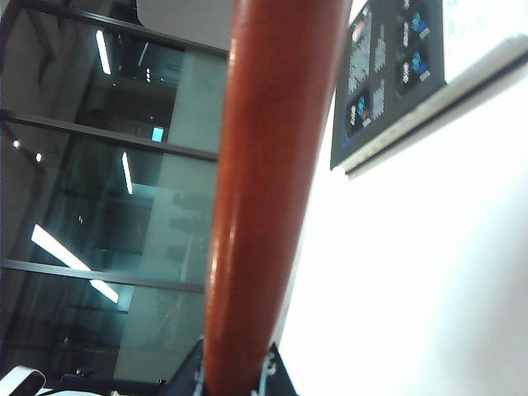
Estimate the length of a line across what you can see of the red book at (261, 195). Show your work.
Real size ≈ 1.8 cm
Edges: (216, 191), (307, 201)
Size in the image = √((307 - 216)² + (201 - 191)²) = 92 px
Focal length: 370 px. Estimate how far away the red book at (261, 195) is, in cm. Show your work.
Distance = focal length · real size / size in the image = 370 · 1.8 / 92 = 7.2 cm
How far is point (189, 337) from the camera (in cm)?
276.3
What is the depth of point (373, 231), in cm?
35.0
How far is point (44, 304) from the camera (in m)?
2.803
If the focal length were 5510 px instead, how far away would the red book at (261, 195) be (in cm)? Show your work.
Distance = focal length · real size / size in the image = 5510 · 1.8 / 92 = 107.8 cm
